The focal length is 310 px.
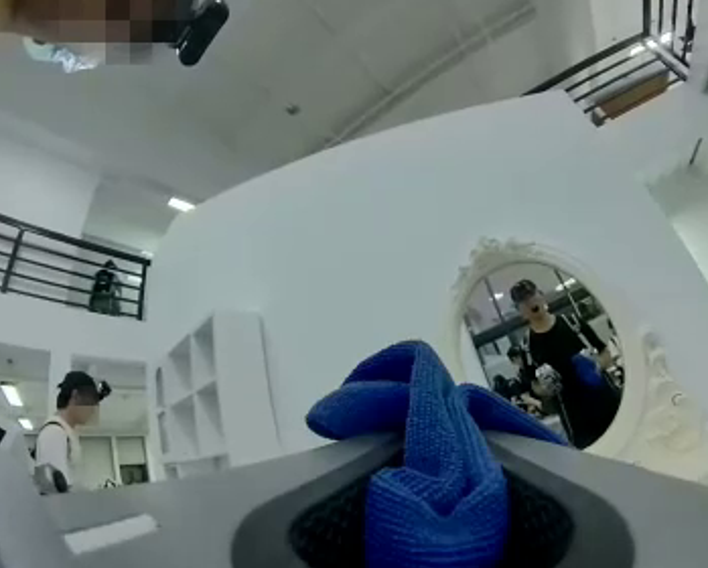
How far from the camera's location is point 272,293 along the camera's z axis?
5.230 ft

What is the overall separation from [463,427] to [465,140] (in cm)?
117.4

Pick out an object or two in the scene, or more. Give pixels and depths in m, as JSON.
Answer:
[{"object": "cloth", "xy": [435, 506], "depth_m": 0.063}]

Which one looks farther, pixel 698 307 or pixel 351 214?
pixel 351 214

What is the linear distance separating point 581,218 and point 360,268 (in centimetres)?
81.2

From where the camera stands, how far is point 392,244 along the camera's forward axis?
3.735ft

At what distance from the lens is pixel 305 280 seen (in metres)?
1.43

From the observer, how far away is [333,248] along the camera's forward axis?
1.35 metres

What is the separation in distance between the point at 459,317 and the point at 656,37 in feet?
11.90

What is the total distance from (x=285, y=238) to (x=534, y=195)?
1238 mm

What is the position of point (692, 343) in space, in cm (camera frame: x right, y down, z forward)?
(78.0, 15.6, 43.8)

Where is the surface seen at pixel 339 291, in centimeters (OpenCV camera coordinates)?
(-5.8, 2.9, 126.6)

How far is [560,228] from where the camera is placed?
730 mm

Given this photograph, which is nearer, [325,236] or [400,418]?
[400,418]

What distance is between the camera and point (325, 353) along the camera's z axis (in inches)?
48.87

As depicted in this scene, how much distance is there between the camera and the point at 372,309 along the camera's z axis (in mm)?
1127

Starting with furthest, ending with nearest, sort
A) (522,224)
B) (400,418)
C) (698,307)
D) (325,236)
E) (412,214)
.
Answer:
(325,236), (412,214), (522,224), (698,307), (400,418)

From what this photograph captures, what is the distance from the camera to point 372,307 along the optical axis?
3.708 feet
